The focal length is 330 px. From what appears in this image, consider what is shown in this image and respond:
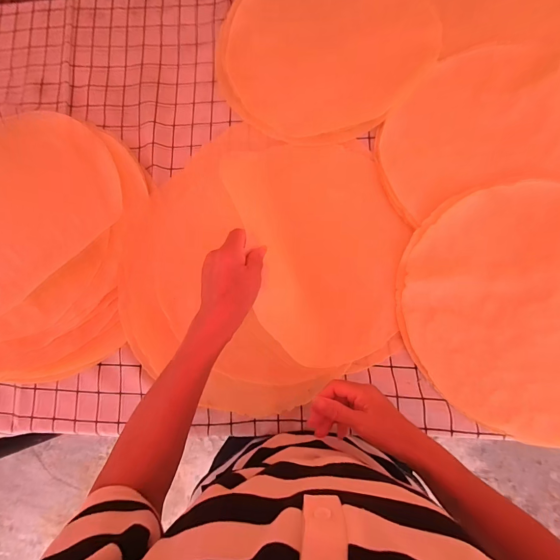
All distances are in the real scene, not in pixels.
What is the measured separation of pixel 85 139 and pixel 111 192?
0.11 meters

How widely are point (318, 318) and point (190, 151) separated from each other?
0.36m

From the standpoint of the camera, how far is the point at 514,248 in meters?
0.51

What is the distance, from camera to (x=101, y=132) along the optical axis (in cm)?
55.9

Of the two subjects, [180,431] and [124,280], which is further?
[124,280]

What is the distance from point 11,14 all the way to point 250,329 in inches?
30.56

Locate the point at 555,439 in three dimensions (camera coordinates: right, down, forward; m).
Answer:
(0.368, 0.215, 0.462)

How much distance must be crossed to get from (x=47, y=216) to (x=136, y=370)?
30.0 cm

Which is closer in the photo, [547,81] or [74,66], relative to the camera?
[547,81]

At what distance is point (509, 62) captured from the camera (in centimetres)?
54.1

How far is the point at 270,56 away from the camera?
58.4 cm

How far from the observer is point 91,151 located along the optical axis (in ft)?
1.78

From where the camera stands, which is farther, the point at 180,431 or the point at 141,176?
the point at 141,176

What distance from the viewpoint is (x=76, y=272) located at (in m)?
0.48

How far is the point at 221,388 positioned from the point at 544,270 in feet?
1.63

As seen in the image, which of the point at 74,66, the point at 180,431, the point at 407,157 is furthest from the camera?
the point at 74,66

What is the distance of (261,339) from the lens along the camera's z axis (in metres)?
0.47

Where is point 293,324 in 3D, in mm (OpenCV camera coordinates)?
(19, 67, 485)

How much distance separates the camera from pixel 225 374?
468mm

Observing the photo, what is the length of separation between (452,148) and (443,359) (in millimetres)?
324

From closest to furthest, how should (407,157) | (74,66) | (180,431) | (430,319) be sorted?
(180,431), (430,319), (407,157), (74,66)

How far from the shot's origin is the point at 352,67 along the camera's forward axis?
57.4cm

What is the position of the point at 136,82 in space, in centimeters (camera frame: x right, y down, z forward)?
(-26.6, -36.1, 59.4)
